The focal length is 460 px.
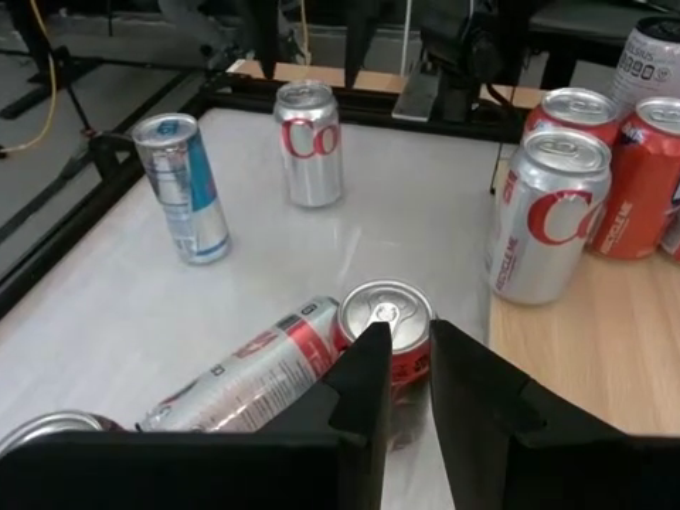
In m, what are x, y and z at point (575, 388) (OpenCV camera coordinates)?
(0.158, 0.090, 0.298)

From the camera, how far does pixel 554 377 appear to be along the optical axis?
0.999 feet

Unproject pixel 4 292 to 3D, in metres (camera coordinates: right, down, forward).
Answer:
(-0.303, 0.034, 0.427)

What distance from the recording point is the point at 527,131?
341 millimetres

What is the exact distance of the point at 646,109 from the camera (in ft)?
1.05

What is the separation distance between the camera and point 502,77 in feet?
1.83

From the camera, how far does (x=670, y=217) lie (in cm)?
34.1

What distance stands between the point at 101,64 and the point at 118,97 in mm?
408

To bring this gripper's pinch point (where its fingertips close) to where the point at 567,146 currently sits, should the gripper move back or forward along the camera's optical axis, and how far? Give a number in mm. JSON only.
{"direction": "forward", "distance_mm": 178}

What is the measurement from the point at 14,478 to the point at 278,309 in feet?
1.26

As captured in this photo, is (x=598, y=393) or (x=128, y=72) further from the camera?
(x=128, y=72)

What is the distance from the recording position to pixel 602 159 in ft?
0.91

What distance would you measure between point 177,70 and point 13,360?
2685 millimetres

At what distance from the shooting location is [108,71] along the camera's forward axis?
278.2cm

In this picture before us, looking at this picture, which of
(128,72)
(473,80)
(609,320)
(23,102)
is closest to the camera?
(609,320)

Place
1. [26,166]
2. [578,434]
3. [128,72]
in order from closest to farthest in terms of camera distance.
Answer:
[578,434], [26,166], [128,72]

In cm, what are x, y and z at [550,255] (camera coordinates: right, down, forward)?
(14.4, 0.1, 30.5)

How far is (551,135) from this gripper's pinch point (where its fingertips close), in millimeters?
245

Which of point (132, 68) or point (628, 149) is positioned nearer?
point (628, 149)

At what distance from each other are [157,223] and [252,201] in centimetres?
10.5

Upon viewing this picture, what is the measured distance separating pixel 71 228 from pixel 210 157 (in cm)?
18.4

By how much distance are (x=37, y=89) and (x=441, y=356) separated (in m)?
3.17

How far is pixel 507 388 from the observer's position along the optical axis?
2.72 inches

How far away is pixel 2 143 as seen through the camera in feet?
7.42

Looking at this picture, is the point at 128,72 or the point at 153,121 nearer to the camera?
the point at 153,121

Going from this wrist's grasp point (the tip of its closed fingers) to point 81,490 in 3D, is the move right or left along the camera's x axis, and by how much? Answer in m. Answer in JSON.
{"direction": "left", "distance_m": 0.036}

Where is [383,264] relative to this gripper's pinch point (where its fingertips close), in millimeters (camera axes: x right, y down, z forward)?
(28, -11, 344)
